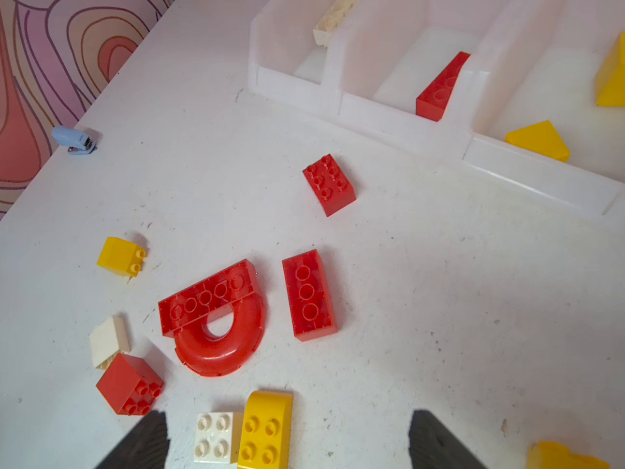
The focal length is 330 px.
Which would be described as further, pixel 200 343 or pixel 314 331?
pixel 200 343

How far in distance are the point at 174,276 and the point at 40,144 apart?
0.45 m

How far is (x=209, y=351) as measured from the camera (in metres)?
0.28

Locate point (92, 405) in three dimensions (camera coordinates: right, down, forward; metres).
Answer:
(-0.218, 0.158, 0.299)

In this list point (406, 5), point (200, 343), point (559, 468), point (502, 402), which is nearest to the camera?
point (559, 468)

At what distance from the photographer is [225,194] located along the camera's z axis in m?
0.37

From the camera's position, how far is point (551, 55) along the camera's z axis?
322 mm

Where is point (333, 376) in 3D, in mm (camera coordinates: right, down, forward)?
(15, 105, 255)

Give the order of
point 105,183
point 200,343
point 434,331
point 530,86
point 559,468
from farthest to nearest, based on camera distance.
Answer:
point 105,183 > point 530,86 > point 200,343 > point 434,331 > point 559,468

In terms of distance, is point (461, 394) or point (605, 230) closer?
point (461, 394)

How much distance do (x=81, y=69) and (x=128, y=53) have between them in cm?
10.0

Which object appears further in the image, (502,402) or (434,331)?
(434,331)

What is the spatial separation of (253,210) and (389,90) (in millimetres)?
193

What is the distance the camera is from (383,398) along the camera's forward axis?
239mm

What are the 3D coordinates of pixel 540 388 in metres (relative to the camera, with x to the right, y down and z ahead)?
(0.145, 0.092, 0.220)

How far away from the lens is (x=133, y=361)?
0.929ft

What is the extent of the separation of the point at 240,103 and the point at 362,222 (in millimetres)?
248

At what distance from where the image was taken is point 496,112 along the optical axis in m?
0.30

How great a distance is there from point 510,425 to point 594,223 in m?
0.13

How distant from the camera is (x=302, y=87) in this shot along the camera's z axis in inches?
13.64

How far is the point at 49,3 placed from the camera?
1.683 ft

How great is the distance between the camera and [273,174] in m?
0.36

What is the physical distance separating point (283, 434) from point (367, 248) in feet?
0.51
